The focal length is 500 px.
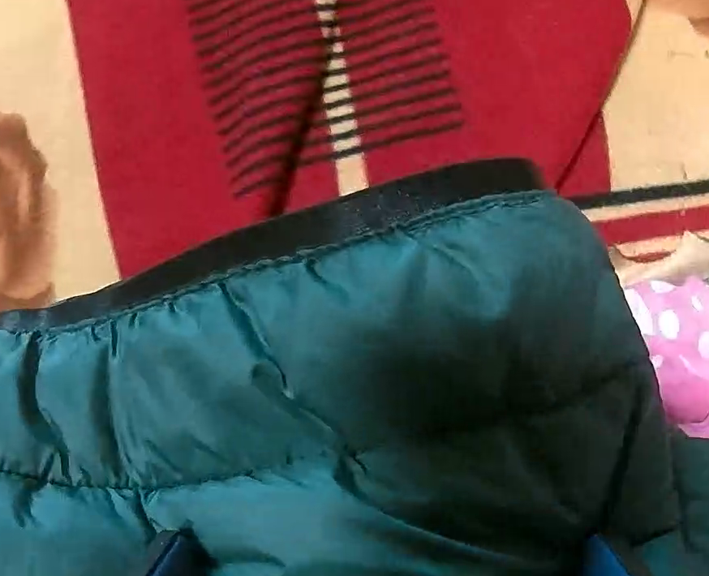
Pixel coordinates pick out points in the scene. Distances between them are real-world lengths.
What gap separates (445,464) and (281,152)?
161 millimetres

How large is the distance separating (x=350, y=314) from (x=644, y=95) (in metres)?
0.180

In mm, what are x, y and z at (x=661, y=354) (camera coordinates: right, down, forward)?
(115, 20, 162)

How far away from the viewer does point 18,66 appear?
226 millimetres

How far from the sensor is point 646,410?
90 millimetres

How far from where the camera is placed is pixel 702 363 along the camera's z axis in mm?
156

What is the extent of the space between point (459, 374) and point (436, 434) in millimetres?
13

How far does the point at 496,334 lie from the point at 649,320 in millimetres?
122

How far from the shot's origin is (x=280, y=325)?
0.311 feet

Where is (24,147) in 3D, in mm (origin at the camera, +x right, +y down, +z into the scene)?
(-185, -91, 234)

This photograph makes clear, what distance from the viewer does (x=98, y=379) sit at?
10.7cm

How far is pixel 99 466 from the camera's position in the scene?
0.105 metres

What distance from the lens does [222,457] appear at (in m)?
0.097

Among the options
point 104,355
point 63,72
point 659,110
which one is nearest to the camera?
point 104,355

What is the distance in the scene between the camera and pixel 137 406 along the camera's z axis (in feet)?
0.335

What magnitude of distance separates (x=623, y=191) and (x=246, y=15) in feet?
0.595

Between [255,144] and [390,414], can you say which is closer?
[390,414]

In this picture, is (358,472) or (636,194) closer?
(358,472)

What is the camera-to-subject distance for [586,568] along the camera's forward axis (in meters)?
0.087

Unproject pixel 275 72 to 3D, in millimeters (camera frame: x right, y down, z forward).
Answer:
(-35, -97, 206)

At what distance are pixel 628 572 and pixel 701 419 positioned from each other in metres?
0.105

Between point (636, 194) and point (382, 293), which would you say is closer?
point (382, 293)

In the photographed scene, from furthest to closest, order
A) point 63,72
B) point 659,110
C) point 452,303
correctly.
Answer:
point 63,72 > point 659,110 > point 452,303
